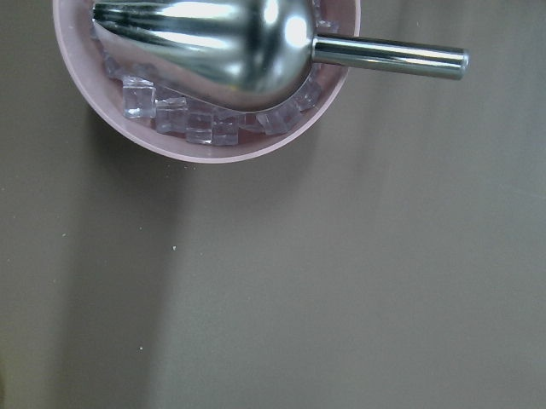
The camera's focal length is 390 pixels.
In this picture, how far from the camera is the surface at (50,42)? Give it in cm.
34.3 centimeters.
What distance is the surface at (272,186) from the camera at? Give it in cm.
36.5 centimeters.
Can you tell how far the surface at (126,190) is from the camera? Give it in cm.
35.6 centimeters.
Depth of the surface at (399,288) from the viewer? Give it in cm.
38.0 centimeters.
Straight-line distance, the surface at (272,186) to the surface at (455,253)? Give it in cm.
18.8 centimeters.
